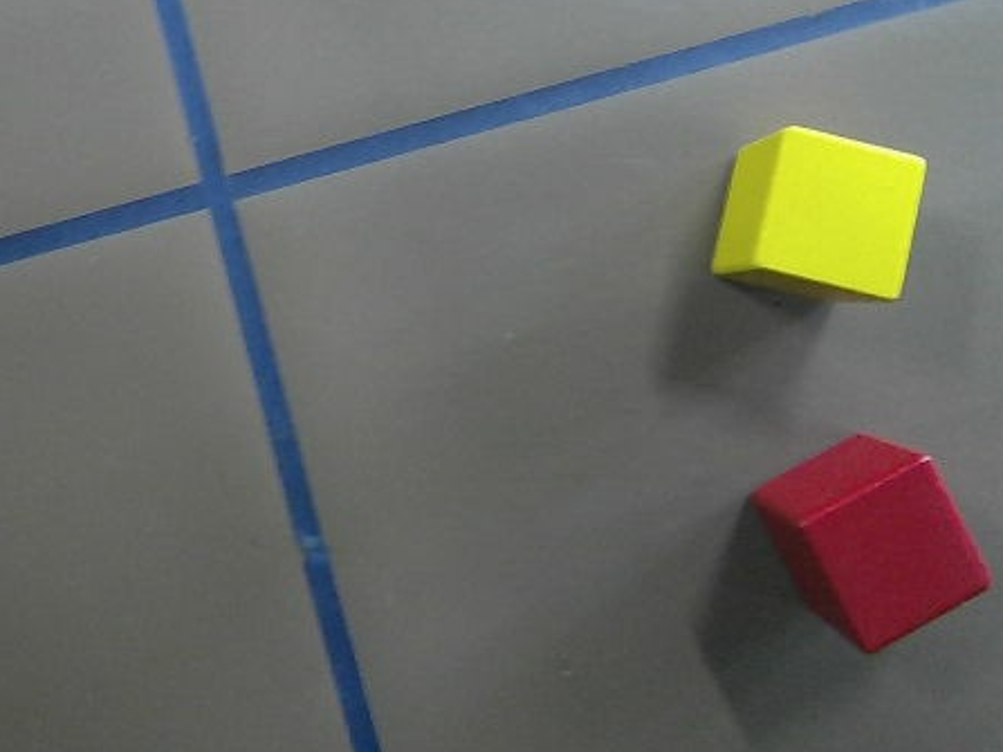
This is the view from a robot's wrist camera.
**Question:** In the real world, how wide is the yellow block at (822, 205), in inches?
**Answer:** 2.5

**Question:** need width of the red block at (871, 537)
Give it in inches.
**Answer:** 2.5

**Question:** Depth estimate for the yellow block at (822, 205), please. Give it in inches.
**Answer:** 13.5

